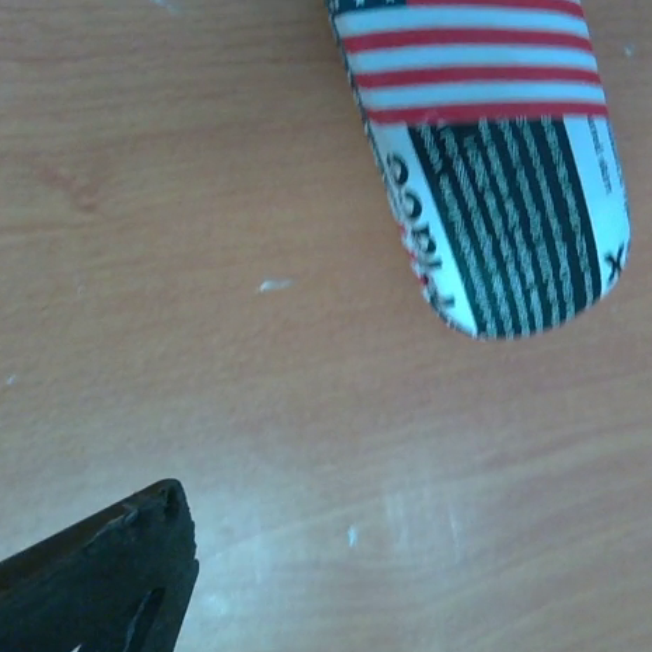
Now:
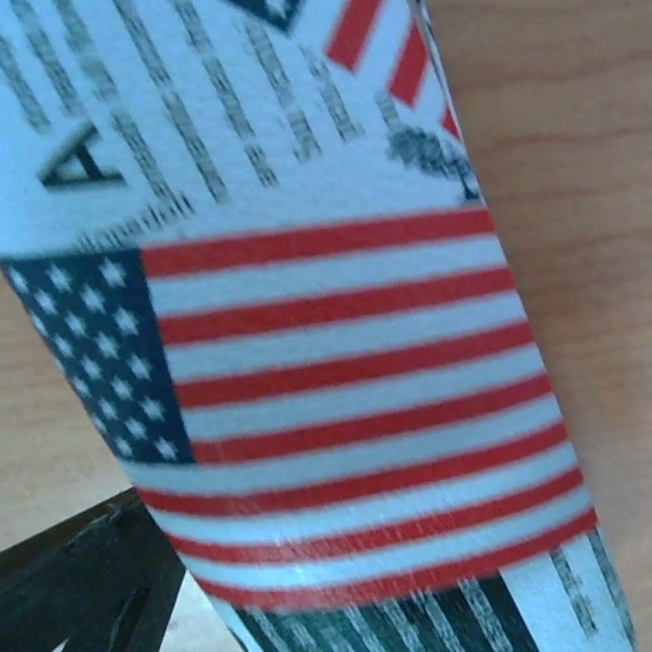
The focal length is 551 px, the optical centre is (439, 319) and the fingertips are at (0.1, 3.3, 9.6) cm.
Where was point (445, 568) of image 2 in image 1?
[535, 105]
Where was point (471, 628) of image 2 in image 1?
[547, 155]
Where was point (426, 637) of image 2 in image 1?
[523, 153]
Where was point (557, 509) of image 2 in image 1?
[592, 91]
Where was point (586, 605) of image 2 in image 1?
[606, 167]
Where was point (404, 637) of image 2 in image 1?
[510, 150]
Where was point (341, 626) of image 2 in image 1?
[475, 136]
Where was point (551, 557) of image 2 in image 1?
[588, 122]
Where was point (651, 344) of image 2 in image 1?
[622, 70]
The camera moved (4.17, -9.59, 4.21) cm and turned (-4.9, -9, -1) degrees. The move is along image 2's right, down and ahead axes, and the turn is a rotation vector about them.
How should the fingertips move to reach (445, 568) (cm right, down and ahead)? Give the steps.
Match in image 1: (535, 105)
Lens distortion: small
With the camera's turn undone = (535, 105) rotated by (4.9, 9, 1) degrees = (638, 41)
Parallax in y = 41 - 568 = -527 px
Pixels from centre = 41 - 319 = -278 px
Depth = (focal length × move down - pixels from centre × move ahead) / parallax = (551 × (-9.59) - (-278) × 4.21) / (-527) = (-5284.09 - (-1170.38)) / (-527) = -4113.71 / (-527) = 7.8 cm
Right of the camera = (x - centre x) × depth / focal length = (445 - 439) × 7.8 / 551 = 0.1 cm
Down from the camera = (y - centre y) × depth / focal length = (568 - 319) × 7.8 / 551 = 3.5 cm
Offset = (right, down, depth) - fingertips = (0.1, 3.5, 7.8) - (0.1, 3.3, 9.6) = (0.0, 0.2, -1.8) cm
Between the fingers? yes
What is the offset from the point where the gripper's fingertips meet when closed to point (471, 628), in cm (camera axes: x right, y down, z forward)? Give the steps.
Match in image 1: (547, 155)
Lens distortion: small
With the camera's turn undone = (547, 155) rotated by (4.9, 9, 1) degrees = (649, 96)
Parallax in y = 96 - 628 = -532 px
Pixels from centre = 96 - 319 = -223 px
Depth = (focal length × move down - pixels from centre × move ahead) / parallax = (551 × (-9.59) - (-223) × 4.21) / (-532) = (-5284.09 - (-938.83)) / (-532) = -4345.26 / (-532) = 8.2 cm
Right of the camera = (x - centre x) × depth / focal length = (471 - 439) × 8.2 / 551 = 0.5 cm
Down from the camera = (y - centre y) × depth / focal length = (628 - 319) × 8.2 / 551 = 4.6 cm
Offset = (right, down, depth) - fingertips = (0.5, 4.6, 8.2) - (0.1, 3.3, 9.6) = (0.4, 1.3, -1.4) cm
Between the fingers? yes
